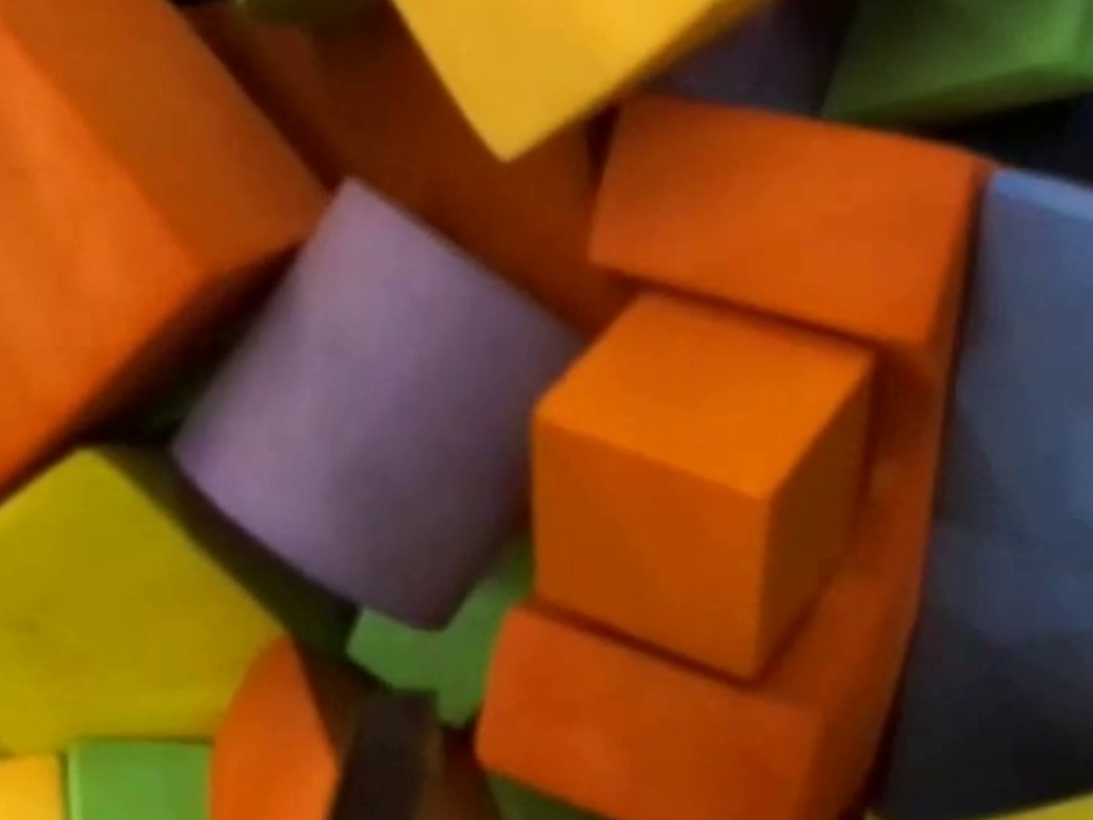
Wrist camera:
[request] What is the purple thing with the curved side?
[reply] A cylinder-shaped block
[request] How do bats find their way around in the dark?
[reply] Many bats make high-pitched calls and listen for the echoes.
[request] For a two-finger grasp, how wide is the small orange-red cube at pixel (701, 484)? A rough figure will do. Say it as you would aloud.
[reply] Three centimetres.
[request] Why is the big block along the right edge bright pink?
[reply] It isn't pink; the big block along the right edge is a bluish grey.
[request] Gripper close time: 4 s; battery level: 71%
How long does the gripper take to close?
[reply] 4 seconds
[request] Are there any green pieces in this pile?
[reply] Yes, several
